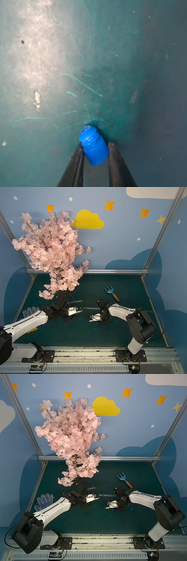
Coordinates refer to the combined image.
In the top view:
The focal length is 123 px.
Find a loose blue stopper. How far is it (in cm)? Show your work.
Location: (94, 150)
Edge pixels: (83, 150), (103, 139)
Size in the image = √((103 - 83)² + (150 - 139)²) = 23 px
Physical size ≈ 1.6 cm
Distance = focal length × physical size / size in the image = 123 × 1.6 / 23 = 8.6 cm
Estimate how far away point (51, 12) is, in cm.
8.4
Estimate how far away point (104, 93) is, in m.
0.09
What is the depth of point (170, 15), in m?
0.09
